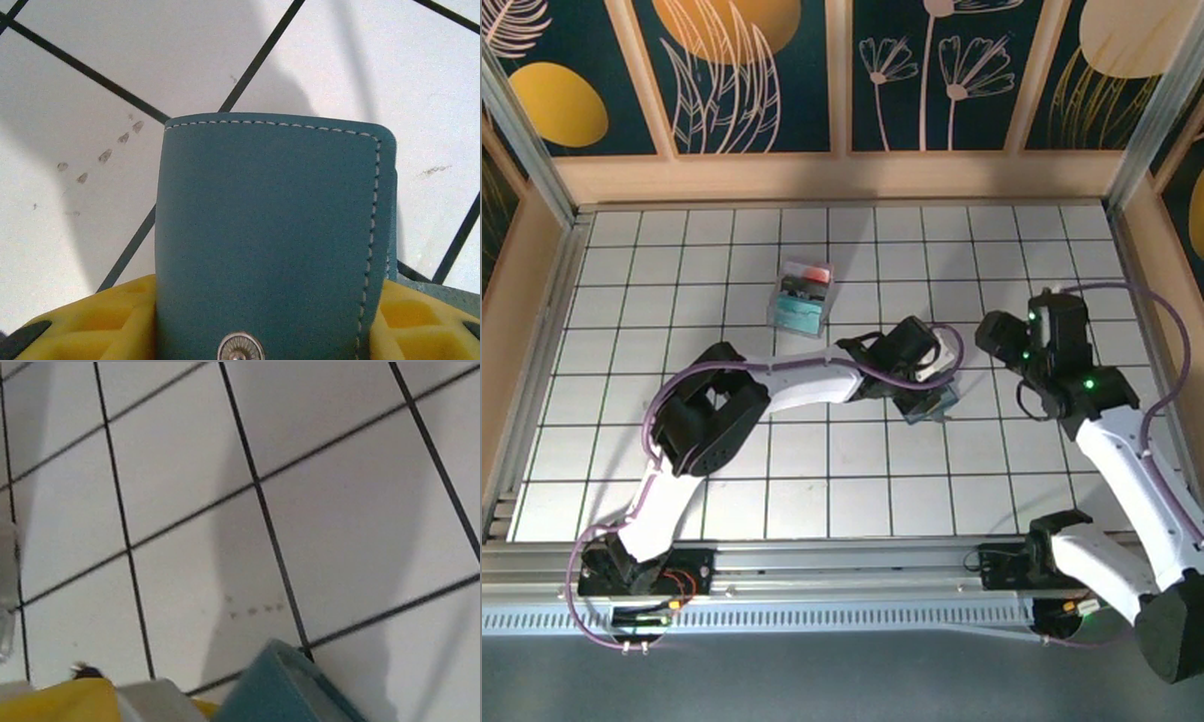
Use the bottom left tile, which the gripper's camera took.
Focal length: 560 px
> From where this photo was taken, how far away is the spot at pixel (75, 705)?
Somewhere near 8.5 centimetres.
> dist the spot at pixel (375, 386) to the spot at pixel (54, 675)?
They're about 27.3 centimetres apart.
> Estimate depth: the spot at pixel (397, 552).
Roughly 27.6 centimetres.
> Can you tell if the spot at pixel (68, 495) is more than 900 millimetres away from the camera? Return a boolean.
false
